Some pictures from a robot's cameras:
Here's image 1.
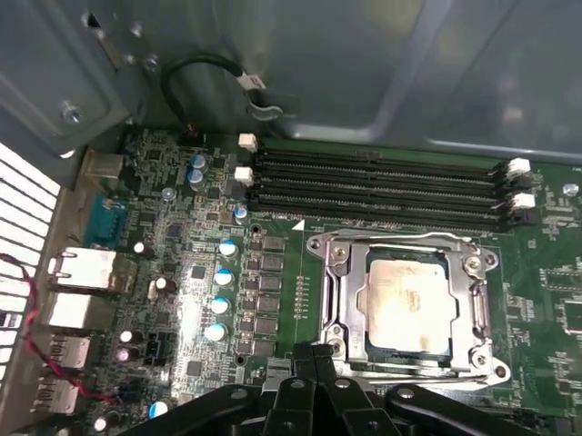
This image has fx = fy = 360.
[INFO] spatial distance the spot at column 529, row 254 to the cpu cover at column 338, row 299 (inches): 4.3
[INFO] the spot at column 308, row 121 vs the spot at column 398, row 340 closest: spot at column 398, row 340
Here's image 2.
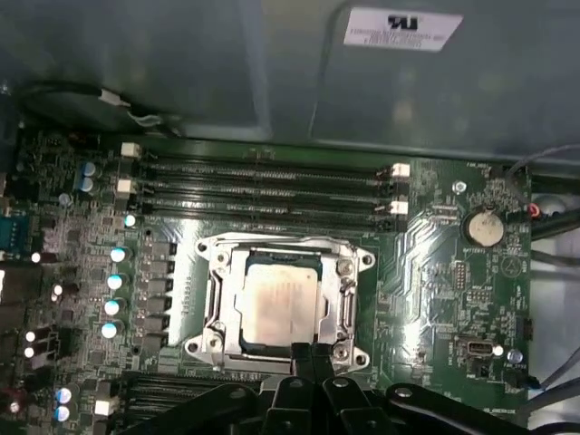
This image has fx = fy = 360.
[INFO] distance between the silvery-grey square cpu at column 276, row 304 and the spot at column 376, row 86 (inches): 4.7
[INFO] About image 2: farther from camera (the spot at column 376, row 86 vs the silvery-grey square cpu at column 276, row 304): silvery-grey square cpu at column 276, row 304
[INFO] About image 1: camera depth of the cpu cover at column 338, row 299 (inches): 7.0
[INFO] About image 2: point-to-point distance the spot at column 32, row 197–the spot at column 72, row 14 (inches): 5.2
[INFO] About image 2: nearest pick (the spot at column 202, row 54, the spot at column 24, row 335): spot at column 202, row 54
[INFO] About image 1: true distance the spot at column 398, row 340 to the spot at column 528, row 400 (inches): 2.7
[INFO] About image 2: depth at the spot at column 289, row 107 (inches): 6.4
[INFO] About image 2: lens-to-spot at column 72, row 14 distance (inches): 4.3
